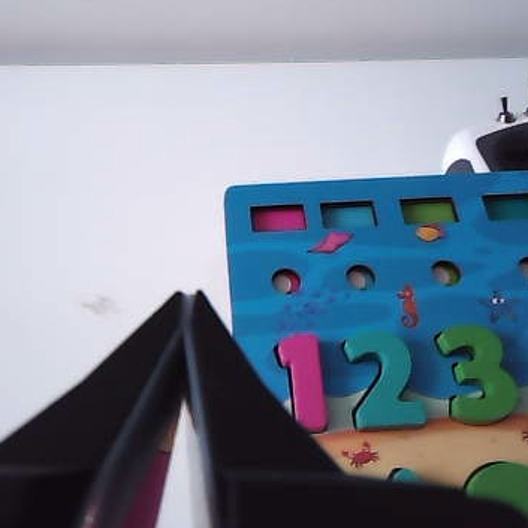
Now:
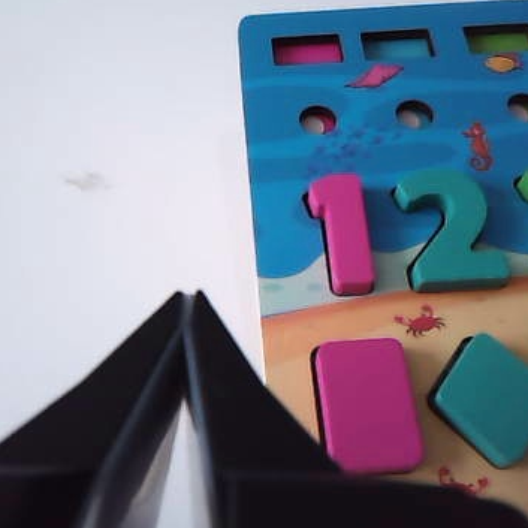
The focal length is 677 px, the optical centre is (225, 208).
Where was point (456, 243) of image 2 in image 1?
[389, 391]
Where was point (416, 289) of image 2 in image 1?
[359, 429]
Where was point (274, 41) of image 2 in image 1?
[252, 209]
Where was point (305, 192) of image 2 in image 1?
[276, 344]
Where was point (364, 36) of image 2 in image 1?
[322, 205]
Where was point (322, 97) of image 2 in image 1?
[289, 261]
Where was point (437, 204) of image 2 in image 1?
[375, 358]
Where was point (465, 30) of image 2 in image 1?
[401, 202]
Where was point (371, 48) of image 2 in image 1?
[328, 215]
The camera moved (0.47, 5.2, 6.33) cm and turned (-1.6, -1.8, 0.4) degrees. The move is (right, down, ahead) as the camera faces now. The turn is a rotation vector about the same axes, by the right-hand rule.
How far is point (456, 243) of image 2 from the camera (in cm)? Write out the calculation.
Same point in image 1: (389, 391)
Lens distortion: small
With the camera's turn undone = (389, 391) rotated by (1.6, 1.8, -0.4) degrees = (412, 371)
Shift in y = 371 − 243 = 128 px
Pixels from centre = 371 − 208 = 163 px
Depth = (focal length × move down − pixels from centre × move ahead) ÷ shift = (677 × 5.2 − 163 × 6.33) ÷ 128 = (3520.4 − 1031.79) ÷ 128 = 2488.61 ÷ 128 = 19.4 cm
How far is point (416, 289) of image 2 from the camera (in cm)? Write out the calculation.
Same point in image 1: (359, 429)
Lens distortion: small
With the camera's turn undone = (359, 429) rotated by (1.6, 1.8, -0.4) degrees = (381, 409)
Shift in y = 409 − 289 = 120 px
Pixels from centre = 409 − 208 = 201 px
Depth = (focal length × move down − pixels from centre × move ahead) ÷ shift = (677 × 5.2 − 201 × 6.33) ÷ 120 = (3520.4 − 1272.33) ÷ 120 = 2248.07 ÷ 120 = 18.7 cm
